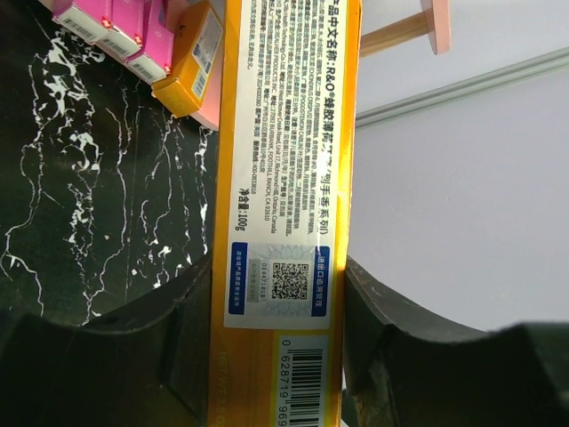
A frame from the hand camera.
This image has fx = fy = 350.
Is the spot at pixel [324, 286] out past 5.6 cm from the camera? Yes or no?
yes
Ranking the spot at pixel [90, 305] and the spot at pixel [484, 320] by distance from the camera, which comes out farther?
the spot at pixel [484, 320]
Tell me the distance from the viewpoint to the spot at pixel [453, 65]. Roughly is fine.
about 76 cm
the depth at the spot at pixel [429, 240]? Roughly is fine.
about 77 cm
Find the distance between the spot at pixel [331, 188] and the spot at pixel [324, 286]. Roughly is fine.
about 3 cm
The spot at pixel [90, 305] to the spot at pixel [453, 65], how far? Roughly is fine.
about 82 cm
In this picture, how far from the camera is the spot at pixel [331, 188]? Roughly is fine.
about 12 cm
